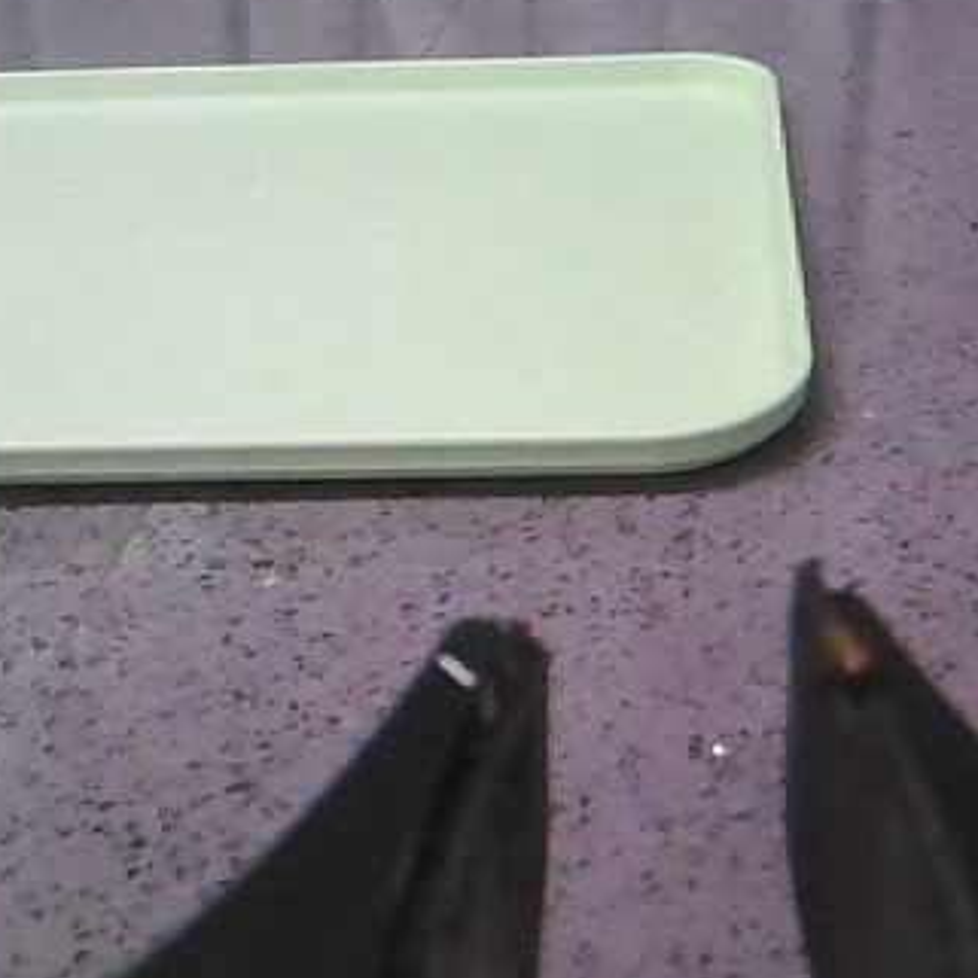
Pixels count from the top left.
1. Is the fingertip distance to the rectangular light green tray at (217, 266) shorter than 46 cm? Reply YES or NO.
YES
